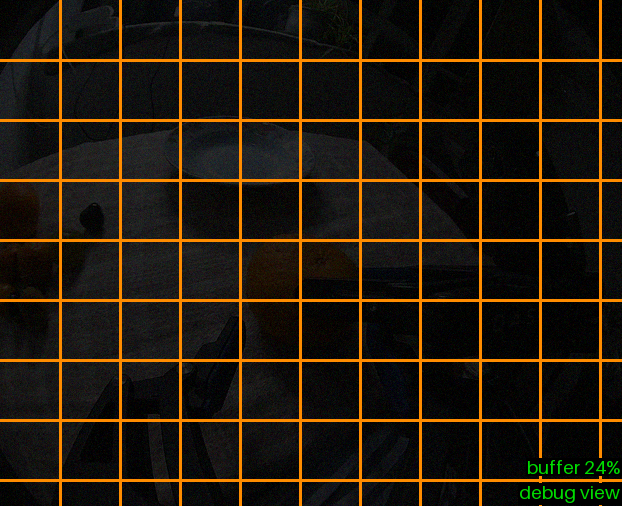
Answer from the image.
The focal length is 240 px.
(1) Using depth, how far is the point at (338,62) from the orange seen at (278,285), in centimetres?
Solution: ~75.7 cm
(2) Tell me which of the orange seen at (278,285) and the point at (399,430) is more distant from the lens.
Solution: The point at (399,430)
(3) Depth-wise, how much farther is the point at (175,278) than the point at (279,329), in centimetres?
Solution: ~3.0 cm
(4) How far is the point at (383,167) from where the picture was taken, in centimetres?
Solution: ~42.5 cm
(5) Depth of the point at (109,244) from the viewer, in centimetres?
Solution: ~15.1 cm
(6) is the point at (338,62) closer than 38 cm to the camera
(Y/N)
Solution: N
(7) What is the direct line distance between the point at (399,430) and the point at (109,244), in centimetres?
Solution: ~28.5 cm
